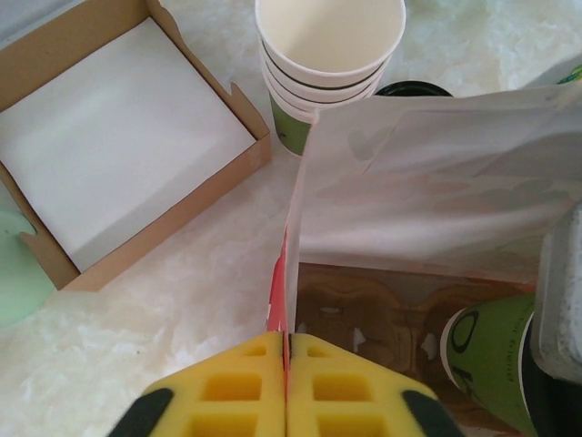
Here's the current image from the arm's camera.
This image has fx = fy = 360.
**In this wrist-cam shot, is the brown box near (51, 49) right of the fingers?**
No

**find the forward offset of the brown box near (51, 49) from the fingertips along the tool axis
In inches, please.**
Something like 11.8 in.

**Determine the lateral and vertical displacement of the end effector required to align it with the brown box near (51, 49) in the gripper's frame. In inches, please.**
The gripper should go 8.8 in to the left and 2.8 in up.

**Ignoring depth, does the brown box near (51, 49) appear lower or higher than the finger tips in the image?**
The brown box near (51, 49) is higher in the image.

